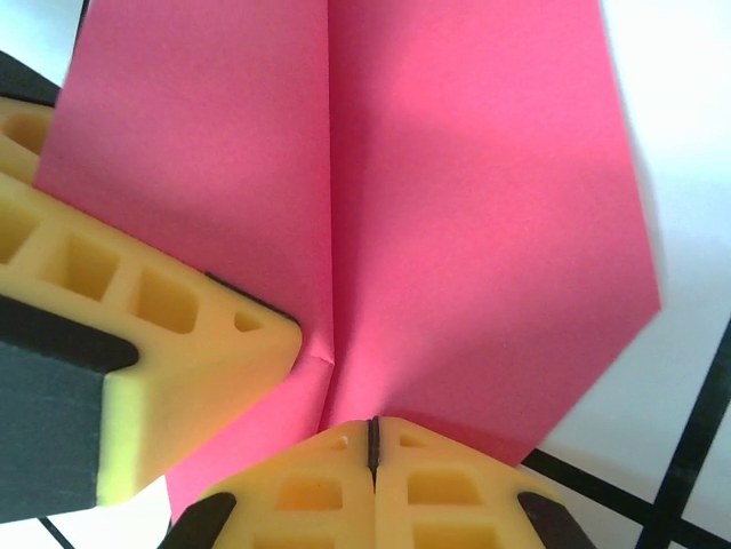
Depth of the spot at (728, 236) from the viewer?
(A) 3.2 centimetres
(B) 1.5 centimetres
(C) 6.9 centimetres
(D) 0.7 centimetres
(C)
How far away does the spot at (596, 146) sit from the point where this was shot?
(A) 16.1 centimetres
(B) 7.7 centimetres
(B)
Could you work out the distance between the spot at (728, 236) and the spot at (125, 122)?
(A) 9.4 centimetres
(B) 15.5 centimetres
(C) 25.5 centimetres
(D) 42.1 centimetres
(A)
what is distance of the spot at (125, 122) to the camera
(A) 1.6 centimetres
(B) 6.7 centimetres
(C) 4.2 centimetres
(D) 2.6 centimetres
(B)
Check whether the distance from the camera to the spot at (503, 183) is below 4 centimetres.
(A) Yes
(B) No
(B)
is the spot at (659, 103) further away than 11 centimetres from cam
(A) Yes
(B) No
(B)
